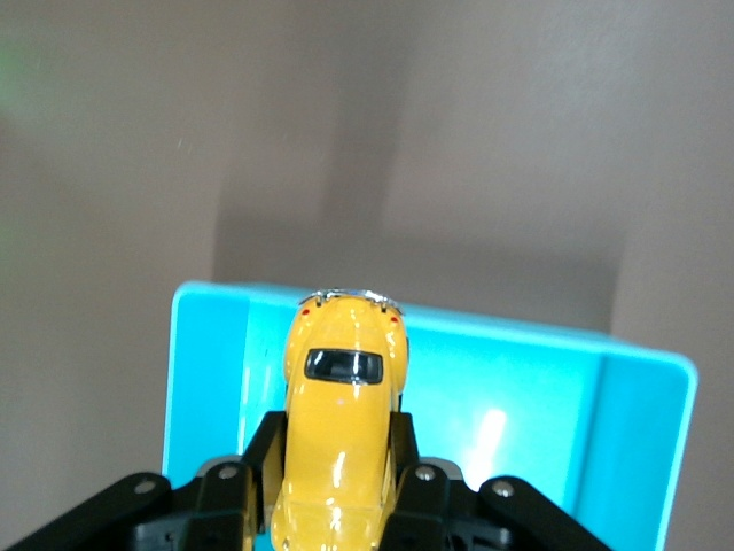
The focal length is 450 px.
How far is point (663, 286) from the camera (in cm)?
33.7
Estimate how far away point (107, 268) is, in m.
0.406
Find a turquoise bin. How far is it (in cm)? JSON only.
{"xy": [579, 413], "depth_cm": 35.6}
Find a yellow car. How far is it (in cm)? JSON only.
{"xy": [348, 341], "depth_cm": 15.4}
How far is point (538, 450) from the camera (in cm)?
36.3
